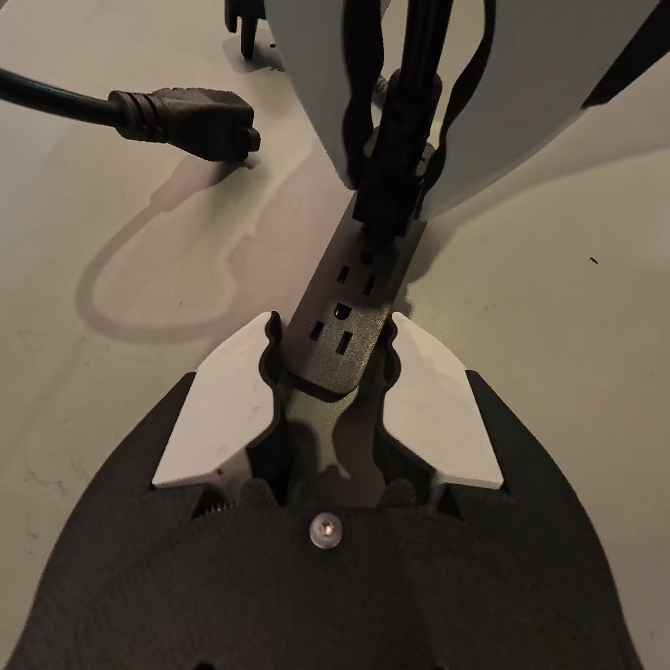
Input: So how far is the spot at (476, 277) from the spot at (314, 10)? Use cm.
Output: approximately 12.8 cm
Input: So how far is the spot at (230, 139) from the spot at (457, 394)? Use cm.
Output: approximately 16.5 cm
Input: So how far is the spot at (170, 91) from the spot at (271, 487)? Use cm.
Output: approximately 18.7 cm
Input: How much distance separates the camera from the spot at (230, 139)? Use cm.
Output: approximately 14.8 cm
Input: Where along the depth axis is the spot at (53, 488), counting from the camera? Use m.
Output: approximately 0.129 m
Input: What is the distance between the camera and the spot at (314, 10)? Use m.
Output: approximately 0.060 m
